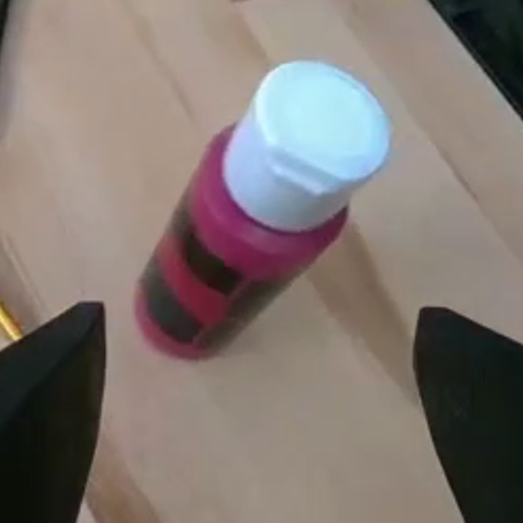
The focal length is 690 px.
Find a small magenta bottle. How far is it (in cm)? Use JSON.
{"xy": [263, 212], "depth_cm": 13.5}
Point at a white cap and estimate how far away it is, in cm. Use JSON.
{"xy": [310, 142], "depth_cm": 12.2}
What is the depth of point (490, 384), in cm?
8.3
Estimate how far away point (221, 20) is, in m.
0.268
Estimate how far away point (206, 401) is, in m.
0.198
